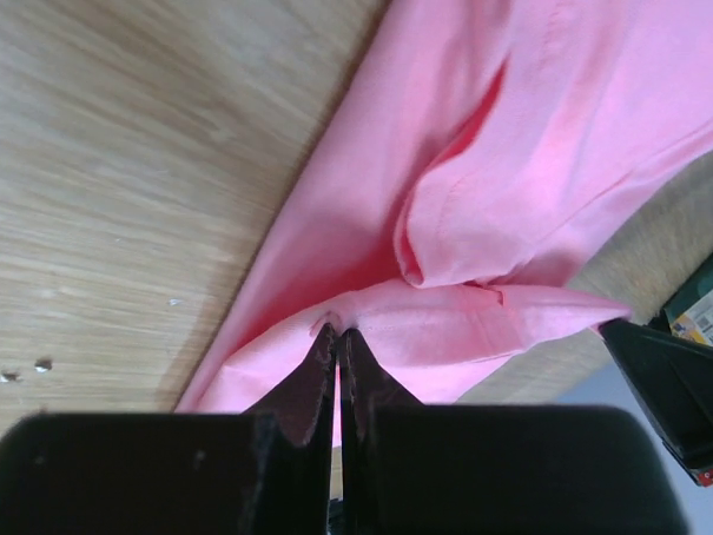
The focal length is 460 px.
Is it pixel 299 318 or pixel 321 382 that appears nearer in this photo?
pixel 321 382

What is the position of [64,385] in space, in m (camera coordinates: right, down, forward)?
(-0.114, 0.046, 0.177)

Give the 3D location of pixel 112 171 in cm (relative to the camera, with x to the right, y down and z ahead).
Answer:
(-6.3, -2.5, 11.9)

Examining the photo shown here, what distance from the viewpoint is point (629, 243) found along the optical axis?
1.105 ft

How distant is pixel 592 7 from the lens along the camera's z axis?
0.134 meters

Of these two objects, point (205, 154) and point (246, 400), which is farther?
point (246, 400)

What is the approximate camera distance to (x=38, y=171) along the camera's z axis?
0.362 feet

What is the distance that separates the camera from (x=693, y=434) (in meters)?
0.255

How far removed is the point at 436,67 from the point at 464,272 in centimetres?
9.8

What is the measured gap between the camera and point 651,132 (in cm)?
20.5

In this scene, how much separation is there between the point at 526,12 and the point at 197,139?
96mm

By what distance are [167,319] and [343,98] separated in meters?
0.105

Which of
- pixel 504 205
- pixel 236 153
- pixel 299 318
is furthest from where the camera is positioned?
pixel 504 205

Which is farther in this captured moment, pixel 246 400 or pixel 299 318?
pixel 246 400

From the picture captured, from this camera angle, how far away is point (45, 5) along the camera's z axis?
87mm

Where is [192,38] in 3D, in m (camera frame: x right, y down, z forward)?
(-0.037, -0.051, 0.103)

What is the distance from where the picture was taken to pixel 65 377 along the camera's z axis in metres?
0.173

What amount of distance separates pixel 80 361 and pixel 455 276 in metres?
0.154

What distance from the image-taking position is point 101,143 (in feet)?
0.367

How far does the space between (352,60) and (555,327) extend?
7.53 inches

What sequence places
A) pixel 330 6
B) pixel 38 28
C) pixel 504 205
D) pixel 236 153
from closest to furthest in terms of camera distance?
pixel 38 28, pixel 330 6, pixel 236 153, pixel 504 205

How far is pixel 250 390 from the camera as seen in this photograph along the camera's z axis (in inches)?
8.25

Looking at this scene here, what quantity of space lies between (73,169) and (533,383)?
1.889ft
